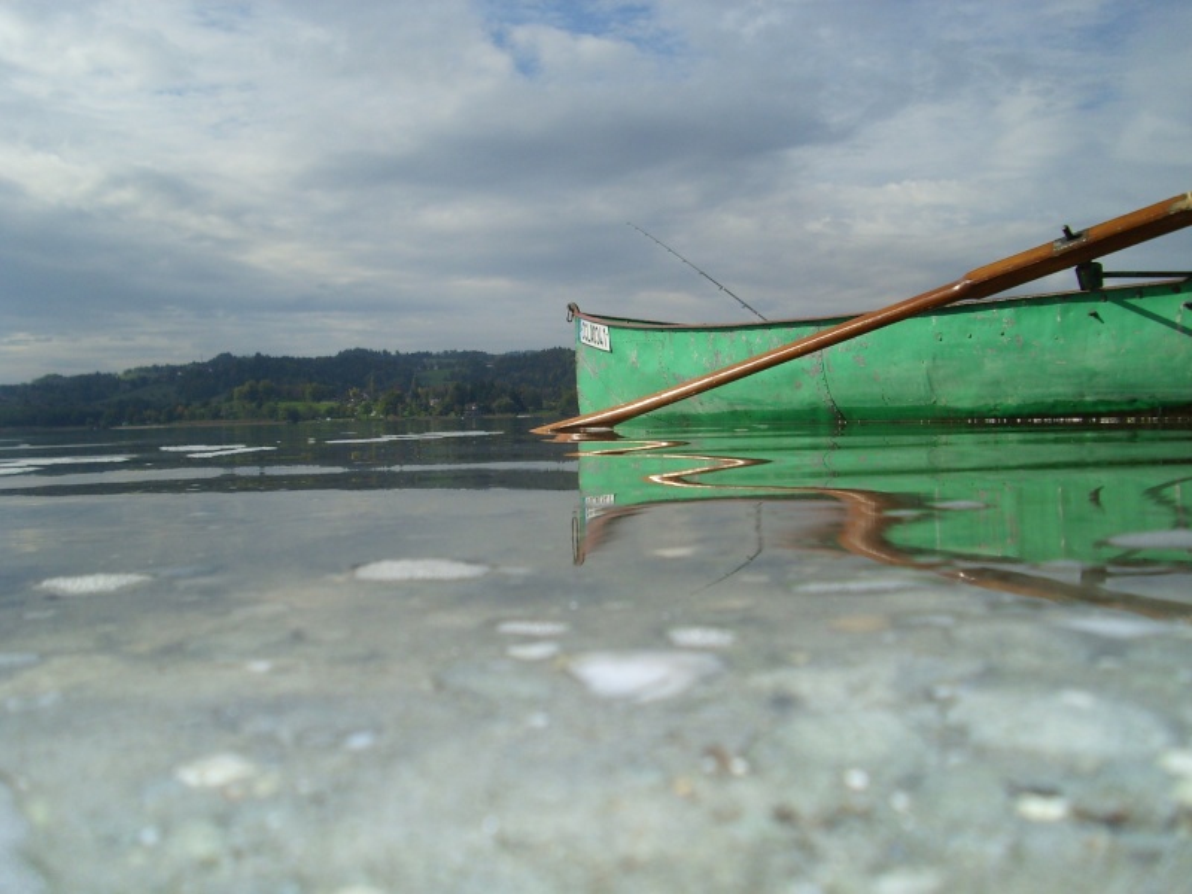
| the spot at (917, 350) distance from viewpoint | 2.0 m |
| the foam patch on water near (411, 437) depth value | 2.8 m |
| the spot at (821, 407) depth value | 2.2 m |
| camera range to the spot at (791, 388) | 2.2 m |
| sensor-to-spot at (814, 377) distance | 2.2 m |
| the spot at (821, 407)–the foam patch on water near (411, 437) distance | 1.2 m |
